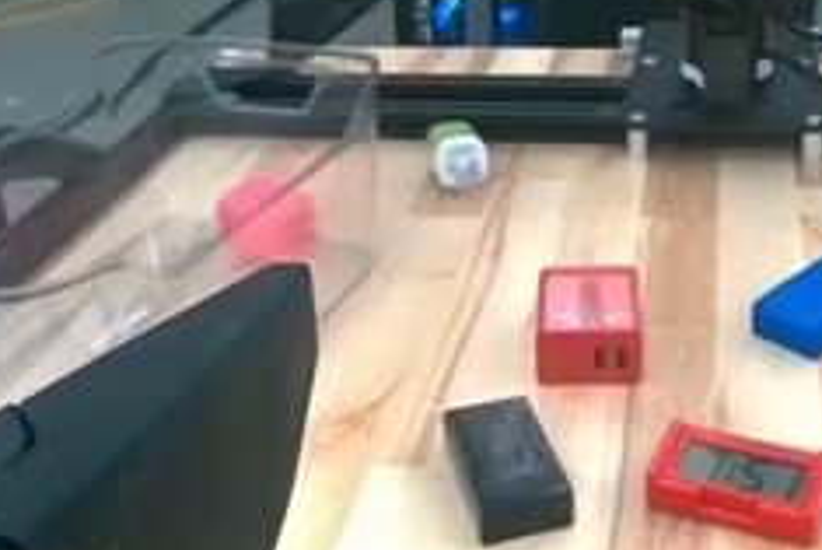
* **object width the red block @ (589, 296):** 4.5 cm
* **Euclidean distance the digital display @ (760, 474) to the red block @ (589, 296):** 12.4 cm
